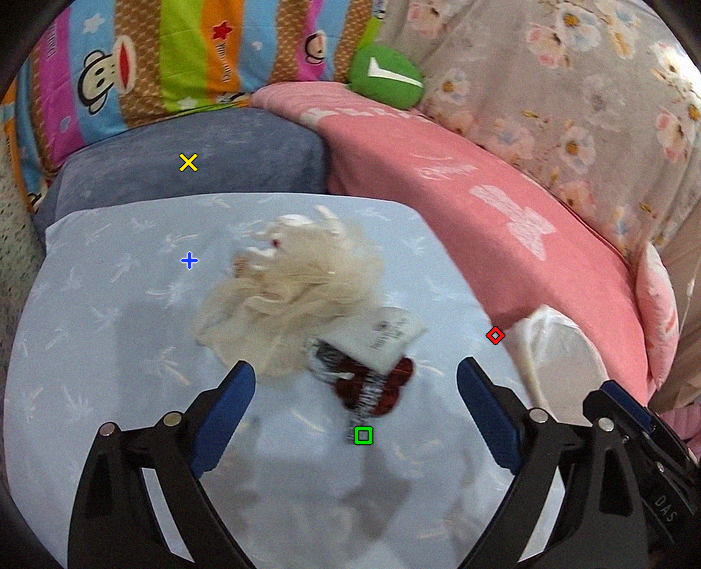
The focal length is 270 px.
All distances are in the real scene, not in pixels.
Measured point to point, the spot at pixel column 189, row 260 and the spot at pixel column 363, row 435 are 27 cm apart.
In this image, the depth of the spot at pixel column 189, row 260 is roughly 27 cm.
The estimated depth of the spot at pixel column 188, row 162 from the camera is 43 cm.
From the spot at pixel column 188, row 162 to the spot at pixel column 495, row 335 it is 63 cm.
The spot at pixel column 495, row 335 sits 33 cm from the camera.
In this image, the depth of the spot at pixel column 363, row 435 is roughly 20 cm.
